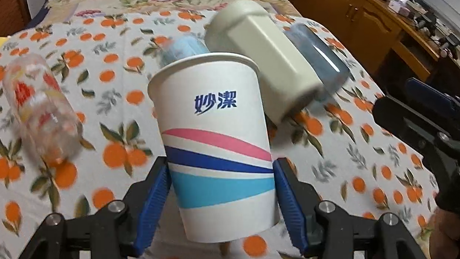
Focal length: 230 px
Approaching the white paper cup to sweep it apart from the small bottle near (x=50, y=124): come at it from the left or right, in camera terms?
left

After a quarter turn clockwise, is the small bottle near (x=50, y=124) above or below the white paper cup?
above

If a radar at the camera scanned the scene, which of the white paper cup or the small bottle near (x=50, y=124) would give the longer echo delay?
the small bottle

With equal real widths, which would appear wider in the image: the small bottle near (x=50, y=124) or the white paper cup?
the white paper cup

